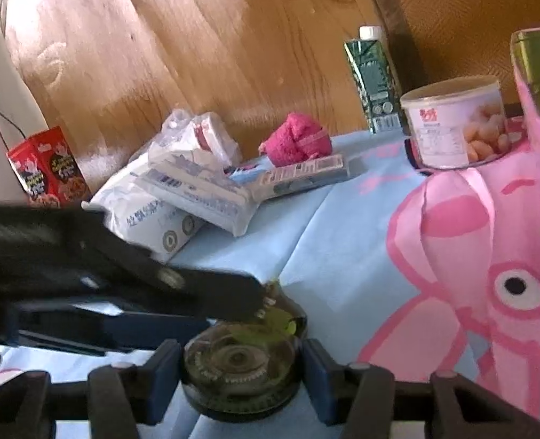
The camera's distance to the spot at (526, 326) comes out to 127 millimeters.
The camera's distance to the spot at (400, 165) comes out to 319 millimeters.
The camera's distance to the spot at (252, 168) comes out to 509 millimeters.
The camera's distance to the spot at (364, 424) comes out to 67 millimeters.
